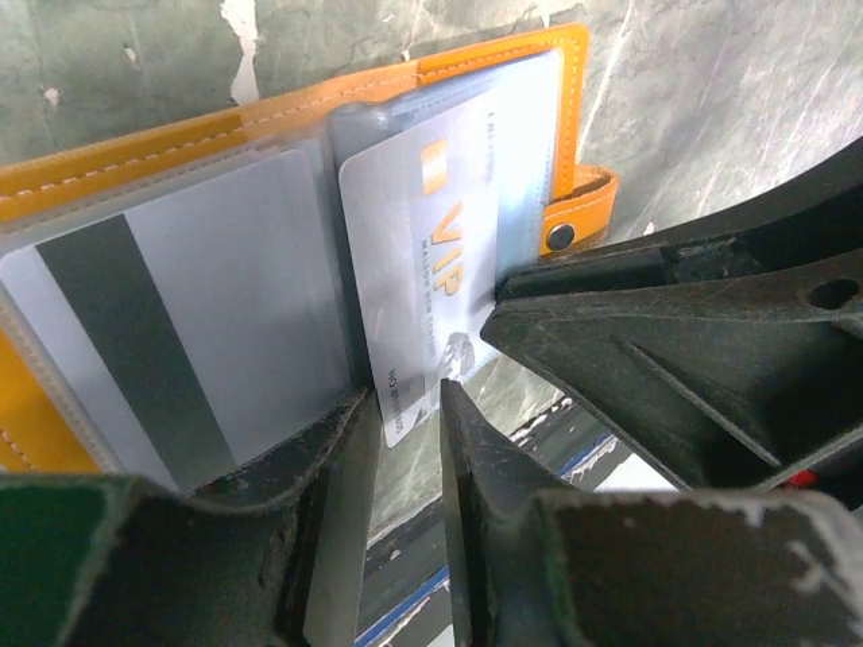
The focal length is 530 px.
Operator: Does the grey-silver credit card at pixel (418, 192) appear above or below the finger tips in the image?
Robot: above
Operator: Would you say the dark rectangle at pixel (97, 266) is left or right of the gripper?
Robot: left
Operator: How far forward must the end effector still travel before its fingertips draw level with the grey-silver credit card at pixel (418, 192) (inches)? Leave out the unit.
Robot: 0.7
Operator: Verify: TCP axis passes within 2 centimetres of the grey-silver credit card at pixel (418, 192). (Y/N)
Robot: N
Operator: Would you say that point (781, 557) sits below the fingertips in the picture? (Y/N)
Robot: Y
